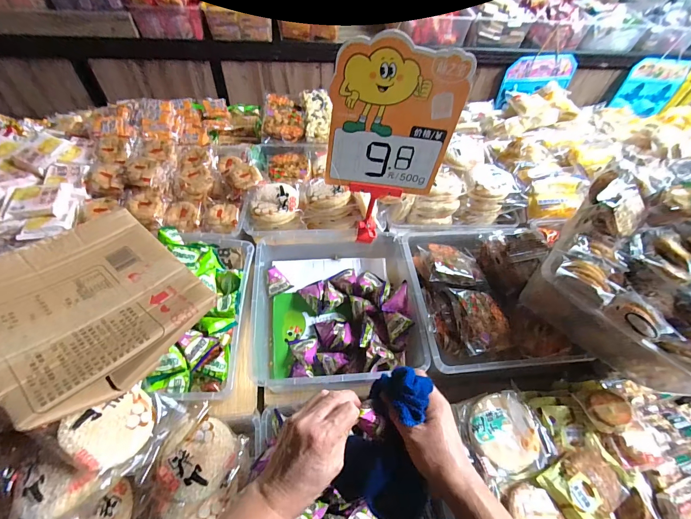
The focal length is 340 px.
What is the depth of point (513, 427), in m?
0.530
